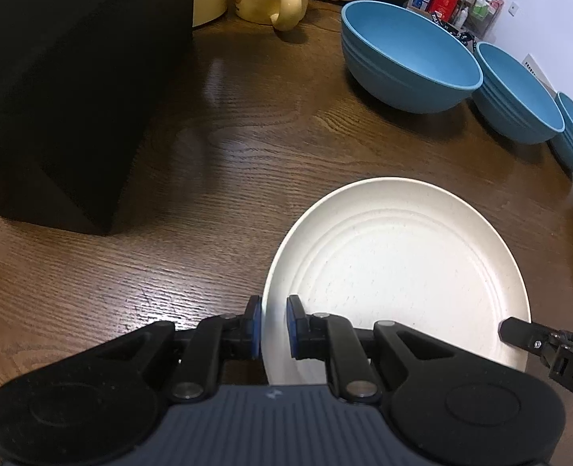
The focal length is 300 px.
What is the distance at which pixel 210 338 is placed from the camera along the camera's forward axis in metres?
0.09

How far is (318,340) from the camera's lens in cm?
10.1

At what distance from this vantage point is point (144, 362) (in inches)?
2.60

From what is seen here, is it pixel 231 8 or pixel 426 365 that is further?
pixel 231 8

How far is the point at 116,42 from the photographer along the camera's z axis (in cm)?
13.2

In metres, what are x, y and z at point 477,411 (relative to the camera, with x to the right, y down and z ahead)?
(0.041, 0.038, 0.045)

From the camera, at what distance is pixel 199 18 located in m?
0.27

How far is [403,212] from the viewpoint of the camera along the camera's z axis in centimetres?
19.6

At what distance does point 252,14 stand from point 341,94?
0.537ft

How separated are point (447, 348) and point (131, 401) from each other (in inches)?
3.36

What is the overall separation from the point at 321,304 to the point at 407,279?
0.06 metres

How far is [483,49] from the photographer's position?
258 millimetres

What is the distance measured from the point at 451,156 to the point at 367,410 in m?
0.27

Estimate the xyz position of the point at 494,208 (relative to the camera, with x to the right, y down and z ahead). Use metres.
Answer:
(0.201, -0.023, 0.236)

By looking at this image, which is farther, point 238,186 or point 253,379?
point 238,186

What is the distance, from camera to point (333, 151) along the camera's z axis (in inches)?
9.08

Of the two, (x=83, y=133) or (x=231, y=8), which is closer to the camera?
(x=83, y=133)

